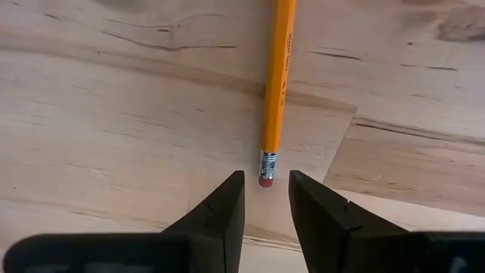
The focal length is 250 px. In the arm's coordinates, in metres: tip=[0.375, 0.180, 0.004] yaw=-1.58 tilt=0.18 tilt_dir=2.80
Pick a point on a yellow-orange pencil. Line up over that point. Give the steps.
Yellow-orange pencil: at (267, 169)
Spot straight below the gripper: (270, 174)
Offset right in the image ≈ -0.001 m
Offset up in the image ≈ 0.003 m
Image right, in the arm's axes = (cos(yaw), sin(yaw)) = (cos(-1.58), sin(-1.58)) = (-0.009, -1.000)
Image up, in the arm's axes = (-sin(yaw), cos(yaw)) = (1.000, -0.009)
Move = offset right × image right + offset up × image up = -0.001 × (-0.009, -1.000) + 0.003 × (1.000, -0.009) = (0.003, 0.001) m
Goal = tip + move = (0.375, 0.180) + (0.003, 0.001) = (0.378, 0.181) m
Length of the move = √(0.003² + 0.001²) = 0.003 m
Already lined up (within 0.02 m)? 0.003 < 0.02, so yes
